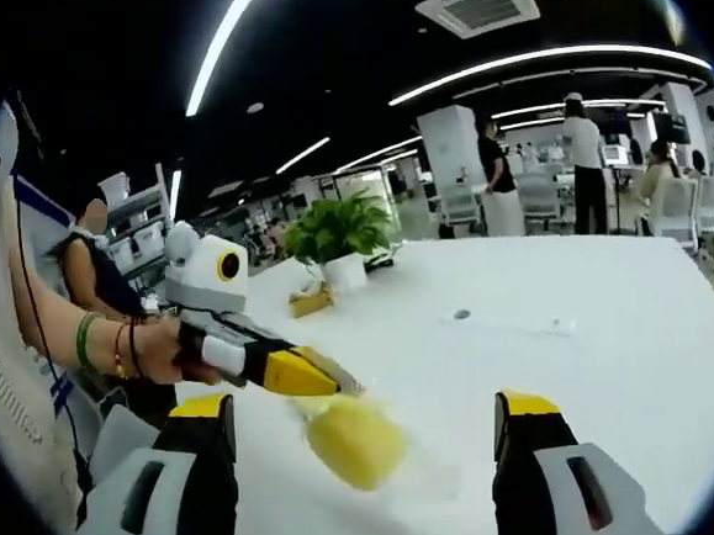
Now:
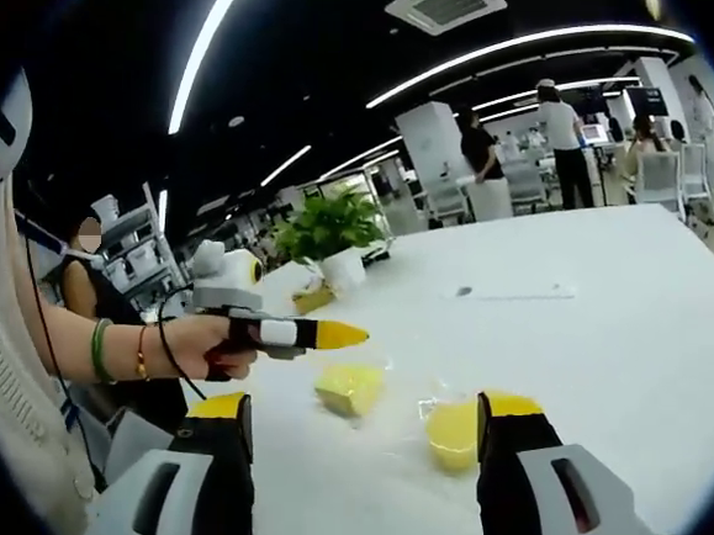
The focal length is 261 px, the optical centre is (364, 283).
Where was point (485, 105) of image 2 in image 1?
[507, 114]
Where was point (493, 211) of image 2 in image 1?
[503, 225]
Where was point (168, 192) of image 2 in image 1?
[182, 173]
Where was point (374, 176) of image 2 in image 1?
[390, 174]
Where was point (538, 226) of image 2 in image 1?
[545, 249]
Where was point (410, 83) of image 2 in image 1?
[434, 84]
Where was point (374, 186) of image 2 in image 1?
[389, 184]
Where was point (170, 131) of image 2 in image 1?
[188, 113]
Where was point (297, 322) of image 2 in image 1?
moved
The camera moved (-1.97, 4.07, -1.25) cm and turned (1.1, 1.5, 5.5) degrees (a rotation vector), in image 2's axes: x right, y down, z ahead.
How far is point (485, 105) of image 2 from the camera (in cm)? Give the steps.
In image 1: (507, 114)
Lens distortion: too large to triangulate
Estimated depth: about 434.6 cm
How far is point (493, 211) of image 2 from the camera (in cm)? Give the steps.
In image 1: (503, 225)
Lens distortion: too large to triangulate
Estimated depth: about 237.9 cm
